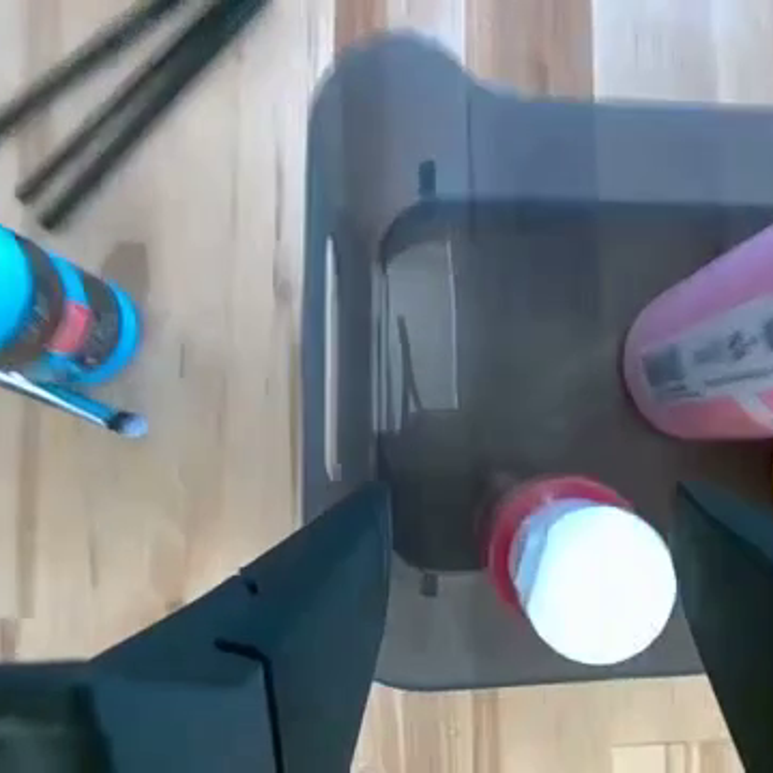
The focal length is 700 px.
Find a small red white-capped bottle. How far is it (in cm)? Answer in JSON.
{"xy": [580, 570], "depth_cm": 11.8}
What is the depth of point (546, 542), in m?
0.120
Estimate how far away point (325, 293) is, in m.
0.158
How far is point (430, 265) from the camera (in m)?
0.227
